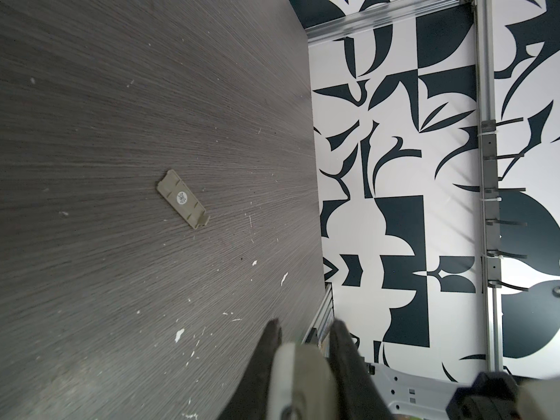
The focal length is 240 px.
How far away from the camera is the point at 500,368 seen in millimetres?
580

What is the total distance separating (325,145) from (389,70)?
0.26 metres

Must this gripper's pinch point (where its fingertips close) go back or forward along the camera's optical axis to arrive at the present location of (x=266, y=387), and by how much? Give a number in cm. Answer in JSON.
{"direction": "back", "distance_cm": 3.0}

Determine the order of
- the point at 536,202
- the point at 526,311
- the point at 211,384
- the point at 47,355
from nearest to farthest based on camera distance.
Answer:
the point at 47,355, the point at 211,384, the point at 536,202, the point at 526,311

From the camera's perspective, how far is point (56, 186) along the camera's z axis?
0.15 meters

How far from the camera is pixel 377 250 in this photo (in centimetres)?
69.7

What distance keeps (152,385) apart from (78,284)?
0.10m

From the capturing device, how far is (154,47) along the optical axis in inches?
8.32

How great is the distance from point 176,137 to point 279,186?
0.23 m

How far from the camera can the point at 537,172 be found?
1.692 feet

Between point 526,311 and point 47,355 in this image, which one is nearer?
point 47,355

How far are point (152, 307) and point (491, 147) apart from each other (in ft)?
2.41

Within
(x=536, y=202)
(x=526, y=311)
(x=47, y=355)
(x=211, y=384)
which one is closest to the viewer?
(x=47, y=355)

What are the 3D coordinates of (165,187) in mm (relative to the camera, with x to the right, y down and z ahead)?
(-99, -19, 217)

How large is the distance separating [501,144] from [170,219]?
0.75m

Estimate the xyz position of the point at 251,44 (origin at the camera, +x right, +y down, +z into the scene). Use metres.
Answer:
(-0.042, -0.239, 0.360)

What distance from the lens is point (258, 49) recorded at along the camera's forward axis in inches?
14.97

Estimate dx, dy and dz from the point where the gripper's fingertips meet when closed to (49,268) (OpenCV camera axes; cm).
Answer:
(-13.9, -1.6, 5.4)

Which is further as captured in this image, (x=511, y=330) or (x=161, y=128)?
(x=511, y=330)

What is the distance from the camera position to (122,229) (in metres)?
0.18

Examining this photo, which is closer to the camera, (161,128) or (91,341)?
(91,341)

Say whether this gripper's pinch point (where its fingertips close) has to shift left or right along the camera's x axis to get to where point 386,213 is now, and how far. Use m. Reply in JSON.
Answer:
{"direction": "right", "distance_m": 0.312}

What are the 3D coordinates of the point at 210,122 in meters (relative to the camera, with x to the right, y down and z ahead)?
(-0.077, -0.093, 0.273)

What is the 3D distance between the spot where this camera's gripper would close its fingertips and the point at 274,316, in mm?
329

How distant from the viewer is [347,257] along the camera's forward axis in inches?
29.03

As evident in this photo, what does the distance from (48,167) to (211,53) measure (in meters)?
0.20

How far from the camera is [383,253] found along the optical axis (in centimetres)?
69.0
